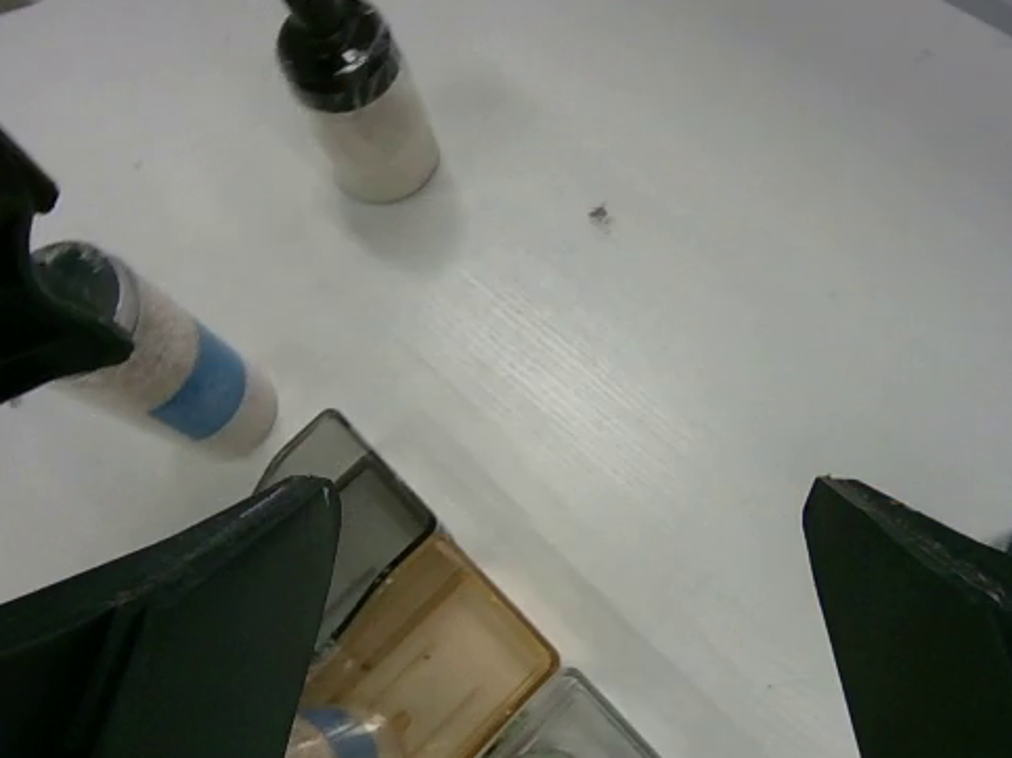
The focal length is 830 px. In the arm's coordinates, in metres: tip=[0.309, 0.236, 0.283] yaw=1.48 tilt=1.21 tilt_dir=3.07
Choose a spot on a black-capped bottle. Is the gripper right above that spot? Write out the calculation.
Black-capped bottle: at (353, 91)
Spot straight below the gripper: (605, 615)
Gap right in the picture ≈ -0.116 m
Gap up in the picture ≈ 0.242 m
Picture right, in the arm's axes = (cos(yaw), sin(yaw)) = (cos(1.48), sin(1.48)) = (0.091, 0.996)
Picture up, in the arm's axes = (-sin(yaw), cos(yaw)) = (-0.996, 0.091)
Move = gap right × picture right + gap up × picture up = -0.116 × (0.091, 0.996) + 0.242 × (-0.996, 0.091) = (-0.252, -0.094) m
Goal = tip + move = (0.309, 0.236) + (-0.252, -0.094) = (0.057, 0.142) m
Length of the move = √((-0.252)² + (-0.094)²) = 0.269 m
Lined up (within 0.02 m)? 0.269 ≥ 0.02, so no
